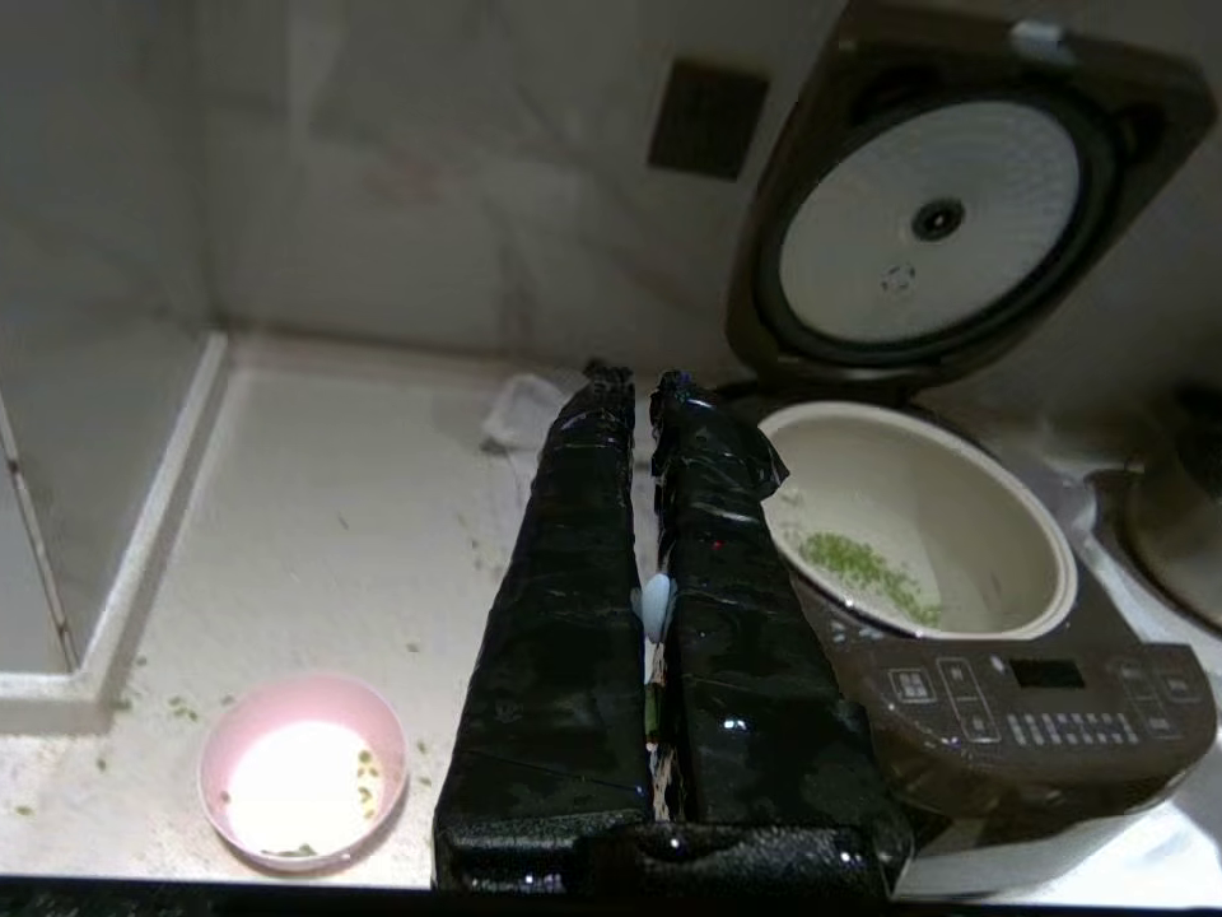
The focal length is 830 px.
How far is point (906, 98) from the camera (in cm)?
49.4
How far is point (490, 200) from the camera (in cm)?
76.3
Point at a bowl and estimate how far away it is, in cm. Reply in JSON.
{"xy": [302, 768], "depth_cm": 52.6}
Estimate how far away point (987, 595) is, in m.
0.634
